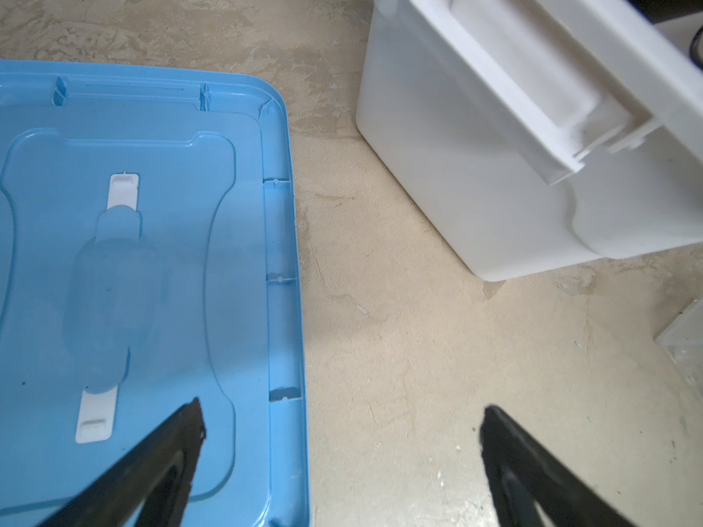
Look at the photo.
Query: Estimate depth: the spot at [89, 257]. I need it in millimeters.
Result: 194 millimeters
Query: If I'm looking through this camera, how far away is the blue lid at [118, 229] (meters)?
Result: 0.201 meters
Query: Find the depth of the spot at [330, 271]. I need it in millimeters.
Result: 232 millimeters
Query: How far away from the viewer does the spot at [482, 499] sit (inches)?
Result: 8.3 inches
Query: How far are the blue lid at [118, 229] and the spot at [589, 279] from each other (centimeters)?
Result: 39.3 centimeters
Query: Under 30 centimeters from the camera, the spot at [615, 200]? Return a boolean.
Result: true
